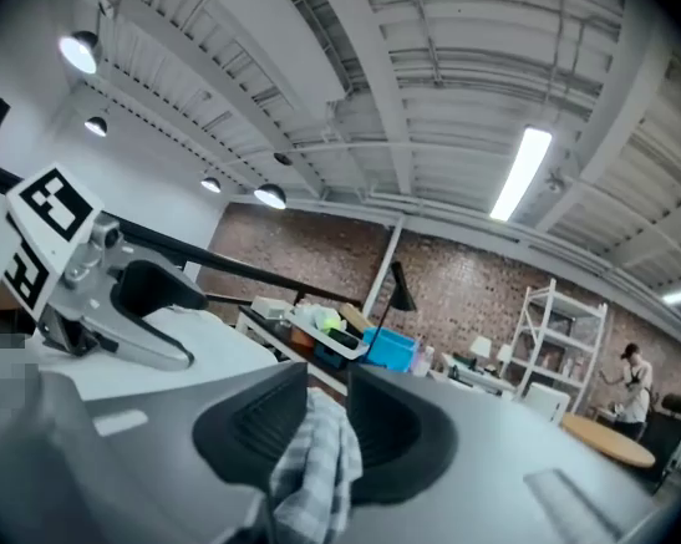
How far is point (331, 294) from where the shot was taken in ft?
6.726

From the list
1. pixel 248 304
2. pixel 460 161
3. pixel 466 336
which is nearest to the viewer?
pixel 248 304

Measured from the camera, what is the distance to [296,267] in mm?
3653

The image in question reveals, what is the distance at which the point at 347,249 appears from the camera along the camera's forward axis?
10.844 feet

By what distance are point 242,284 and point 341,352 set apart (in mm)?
4286

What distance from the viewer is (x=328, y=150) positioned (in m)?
2.634

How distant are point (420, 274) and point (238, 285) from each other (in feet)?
13.332

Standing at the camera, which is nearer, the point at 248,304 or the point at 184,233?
the point at 248,304

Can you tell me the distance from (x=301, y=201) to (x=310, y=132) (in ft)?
5.111

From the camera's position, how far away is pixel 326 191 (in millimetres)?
3780

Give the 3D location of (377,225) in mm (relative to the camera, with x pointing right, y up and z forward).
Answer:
(649, 795, 3181)

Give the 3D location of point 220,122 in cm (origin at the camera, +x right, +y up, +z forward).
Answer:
(-210.7, 271.9, 246.6)

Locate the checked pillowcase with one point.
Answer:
(313, 467)

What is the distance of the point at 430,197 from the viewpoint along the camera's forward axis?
9.090ft

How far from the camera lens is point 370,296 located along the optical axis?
9.167ft

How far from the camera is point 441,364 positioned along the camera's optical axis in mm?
2259

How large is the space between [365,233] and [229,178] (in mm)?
4787

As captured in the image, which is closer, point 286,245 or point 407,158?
point 407,158
